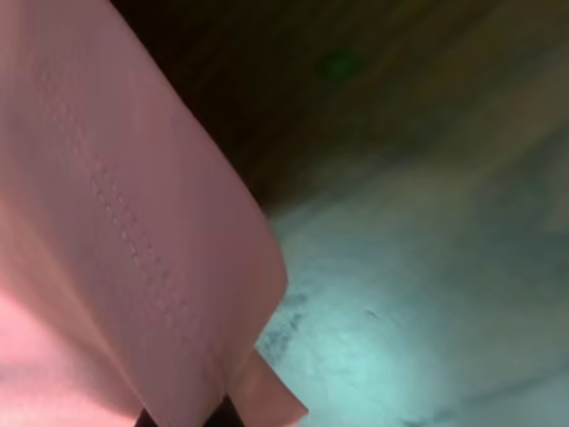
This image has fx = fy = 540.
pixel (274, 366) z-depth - 154 millimeters.
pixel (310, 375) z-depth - 154 millimeters.
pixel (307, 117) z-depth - 136 millimeters.
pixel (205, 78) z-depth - 135 millimeters.
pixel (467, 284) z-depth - 145 millimeters.
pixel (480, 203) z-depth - 140 millimeters.
